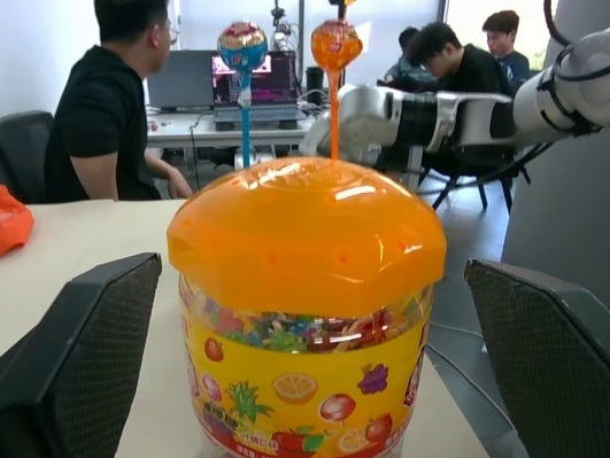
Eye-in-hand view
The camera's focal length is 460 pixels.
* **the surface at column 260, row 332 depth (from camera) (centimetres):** 15.9
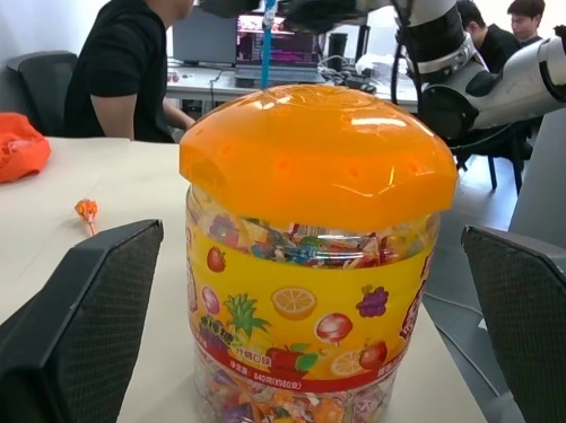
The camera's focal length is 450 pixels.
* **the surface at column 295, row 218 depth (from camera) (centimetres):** 14.9
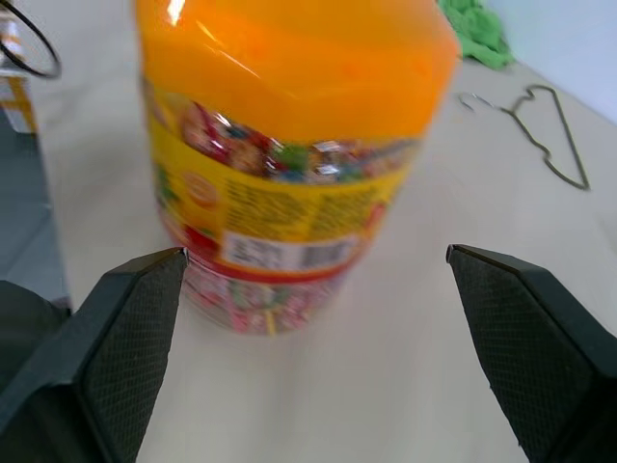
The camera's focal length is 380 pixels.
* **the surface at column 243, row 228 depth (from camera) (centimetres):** 13.9
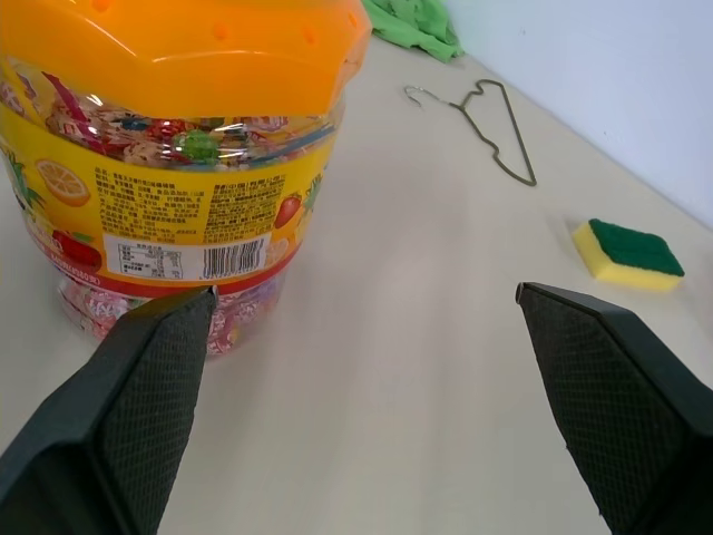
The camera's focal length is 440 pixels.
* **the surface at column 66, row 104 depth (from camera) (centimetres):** 10.3
